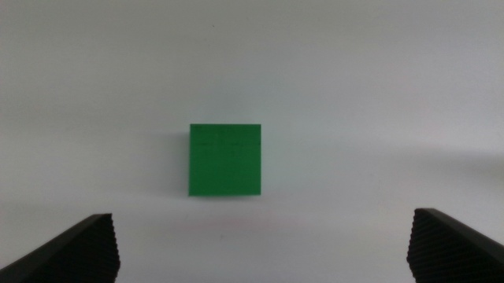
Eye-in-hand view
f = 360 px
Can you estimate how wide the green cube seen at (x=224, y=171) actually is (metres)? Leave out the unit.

0.048

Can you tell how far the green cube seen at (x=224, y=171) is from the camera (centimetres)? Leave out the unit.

24.7

